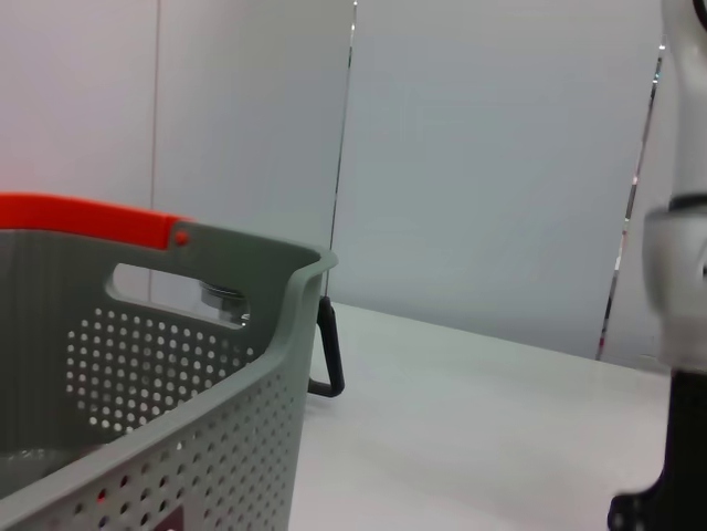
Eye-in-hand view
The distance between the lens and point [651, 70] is 827 millimetres.
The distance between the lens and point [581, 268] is 896 millimetres.
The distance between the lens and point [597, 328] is 904 millimetres.
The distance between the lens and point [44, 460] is 484 millimetres.
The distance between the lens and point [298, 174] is 866 millimetres.
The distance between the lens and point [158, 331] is 455 millimetres.
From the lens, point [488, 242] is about 926 millimetres away.
